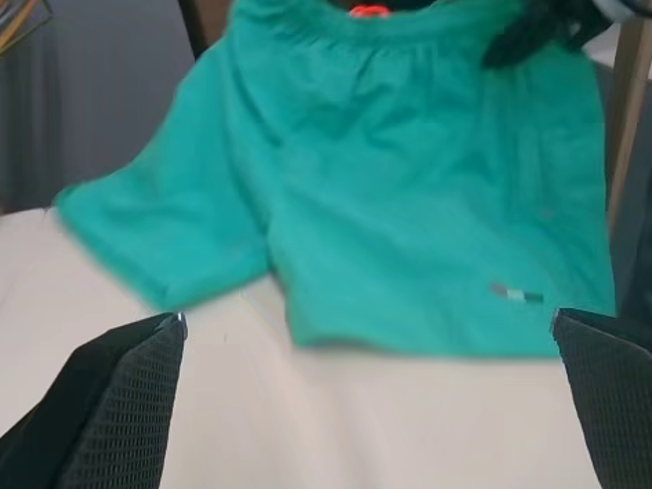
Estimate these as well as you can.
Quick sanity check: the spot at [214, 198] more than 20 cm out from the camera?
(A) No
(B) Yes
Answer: (B) Yes
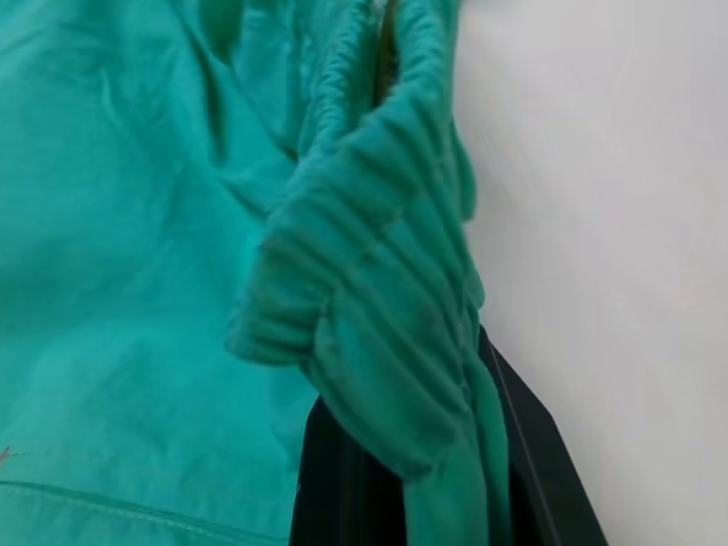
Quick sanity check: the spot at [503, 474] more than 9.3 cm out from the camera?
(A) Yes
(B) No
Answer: (B) No
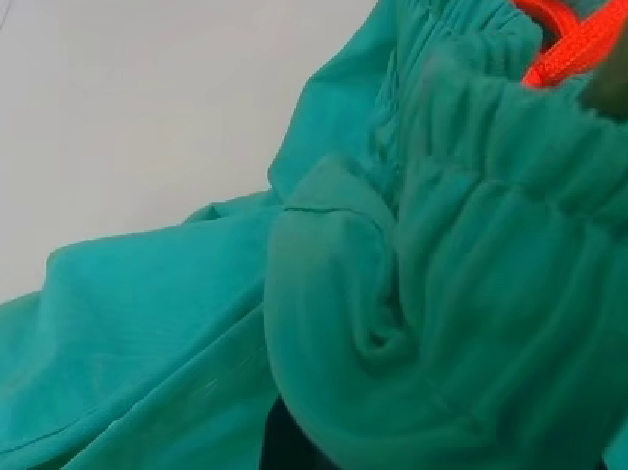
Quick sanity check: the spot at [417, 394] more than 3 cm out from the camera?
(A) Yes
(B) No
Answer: (A) Yes
